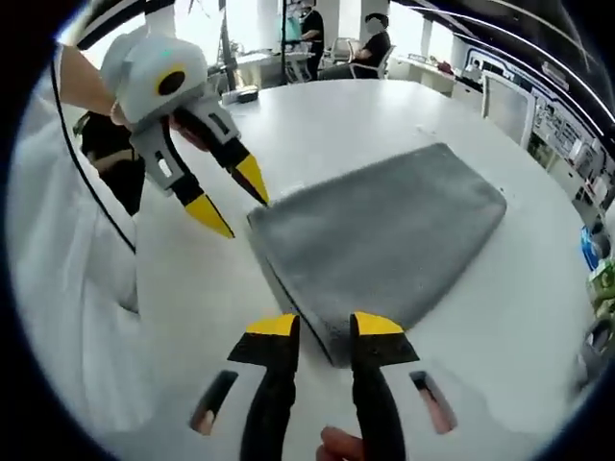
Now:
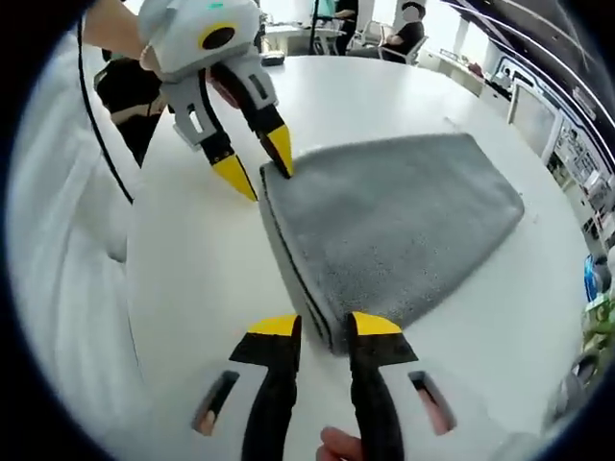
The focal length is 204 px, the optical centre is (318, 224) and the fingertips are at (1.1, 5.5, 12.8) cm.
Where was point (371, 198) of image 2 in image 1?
[353, 227]
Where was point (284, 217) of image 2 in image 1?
[277, 258]
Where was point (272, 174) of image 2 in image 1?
[260, 219]
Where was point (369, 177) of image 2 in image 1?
[352, 206]
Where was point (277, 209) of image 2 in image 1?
[268, 252]
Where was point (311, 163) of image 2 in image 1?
[296, 201]
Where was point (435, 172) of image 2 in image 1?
[414, 188]
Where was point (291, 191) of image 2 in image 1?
[279, 232]
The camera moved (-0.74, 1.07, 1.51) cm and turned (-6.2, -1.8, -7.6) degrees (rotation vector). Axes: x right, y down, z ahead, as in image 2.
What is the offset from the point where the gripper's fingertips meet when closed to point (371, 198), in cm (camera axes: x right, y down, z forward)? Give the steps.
Same point in image 1: (353, 227)
Lens distortion: too large to triangulate
Depth ≈ 17.8 cm
Right of the camera ≈ 4.8 cm
Down from the camera ≈ -2.4 cm
Offset = (right, down, depth) - fingertips = (4.8, -2.4, 17.8) - (1.1, 5.5, 12.8) = (3.7, -7.9, 5.0) cm
Would closing now pinch that exact spot? no
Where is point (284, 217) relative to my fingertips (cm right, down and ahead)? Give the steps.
Same point in image 1: (277, 258)
Lens distortion: too large to triangulate
Depth ≈ 16.1 cm
Right of the camera = (x - centre x) * depth / focal length = (284 - 318) * 16.1 / 204 = -2.7 cm
Down from the camera = (y - centre y) * depth / focal length = (217 - 224) * 16.1 / 204 = -0.6 cm
Offset = (right, down, depth) - fingertips = (-2.7, -0.6, 16.1) - (1.1, 5.5, 12.8) = (-3.8, -6.1, 3.3) cm
Would closing now pinch that exact spot? no
